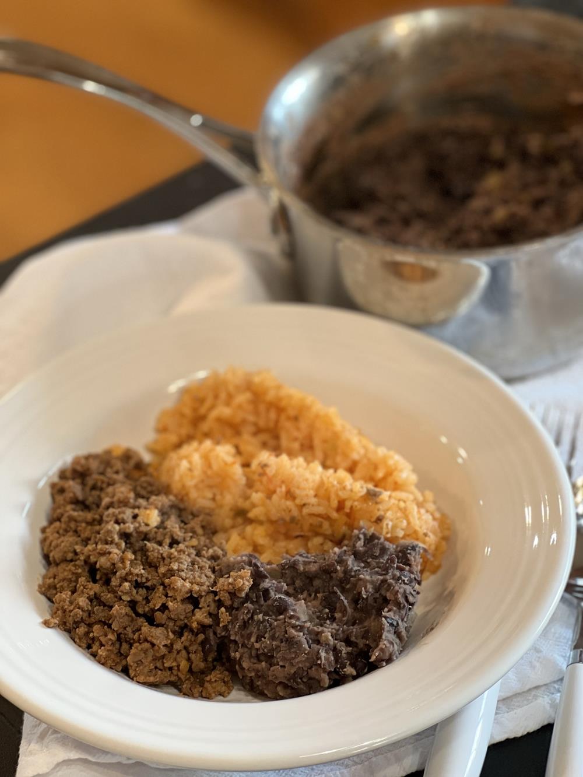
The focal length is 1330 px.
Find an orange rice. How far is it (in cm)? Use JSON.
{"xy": [288, 471], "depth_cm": 59.2}
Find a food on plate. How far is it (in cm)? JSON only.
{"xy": [241, 545], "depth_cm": 58.9}
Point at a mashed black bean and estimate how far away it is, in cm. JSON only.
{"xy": [318, 615], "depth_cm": 54.5}
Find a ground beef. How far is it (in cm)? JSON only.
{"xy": [132, 575], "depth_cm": 55.1}
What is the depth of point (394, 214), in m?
0.781
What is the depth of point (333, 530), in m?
0.590
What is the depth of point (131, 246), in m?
0.783
